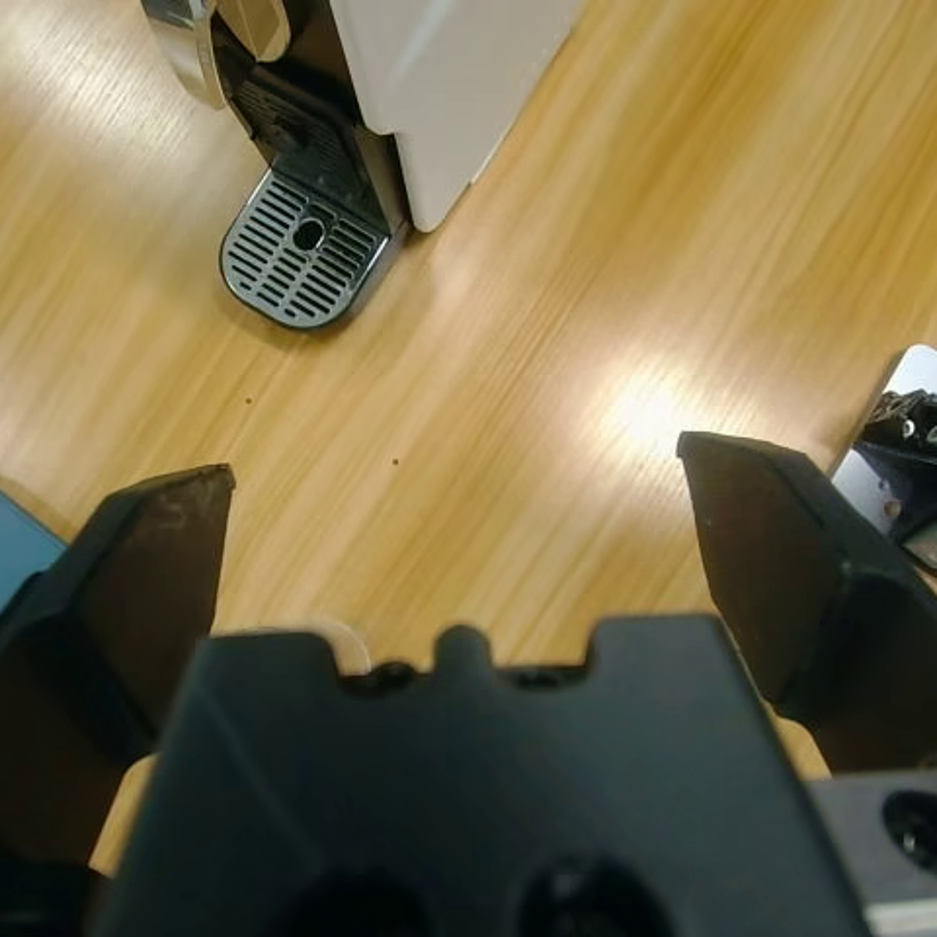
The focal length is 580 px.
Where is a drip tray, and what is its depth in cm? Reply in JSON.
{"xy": [299, 258], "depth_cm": 32.9}
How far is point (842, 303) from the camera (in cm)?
33.7
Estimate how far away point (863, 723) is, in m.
0.08
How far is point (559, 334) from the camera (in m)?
0.34
